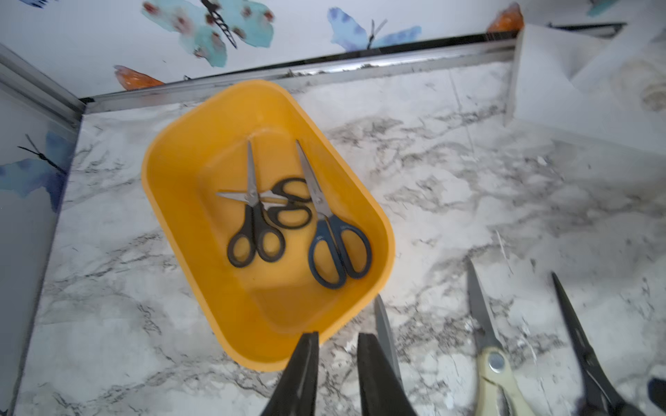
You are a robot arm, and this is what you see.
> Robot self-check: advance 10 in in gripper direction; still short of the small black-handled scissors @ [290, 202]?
nope
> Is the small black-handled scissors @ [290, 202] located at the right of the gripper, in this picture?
nope
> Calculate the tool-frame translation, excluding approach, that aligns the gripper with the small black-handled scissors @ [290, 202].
2.1 in to the left, 1.1 in down
